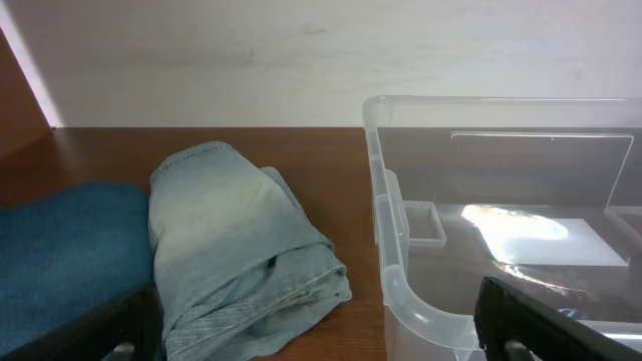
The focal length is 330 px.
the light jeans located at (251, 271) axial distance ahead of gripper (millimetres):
131
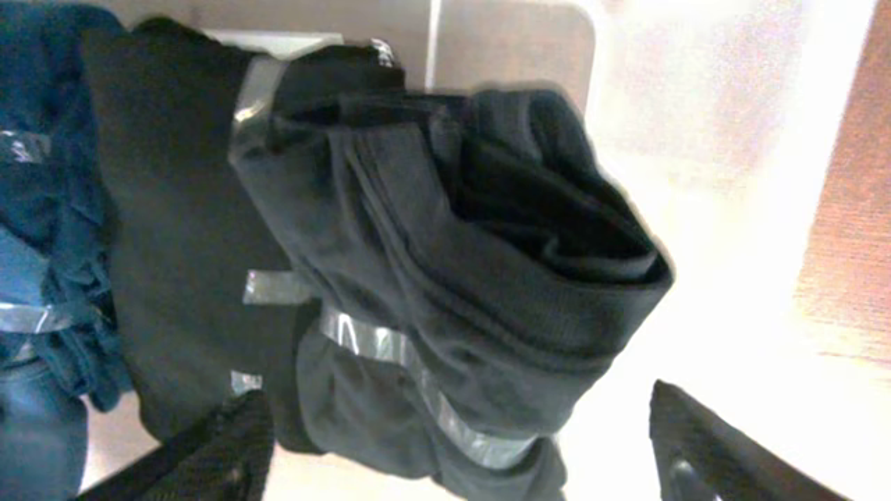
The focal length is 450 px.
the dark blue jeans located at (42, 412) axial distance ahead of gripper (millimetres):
76
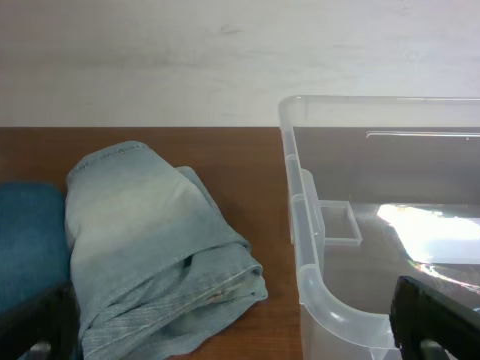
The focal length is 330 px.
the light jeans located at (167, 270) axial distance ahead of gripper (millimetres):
131
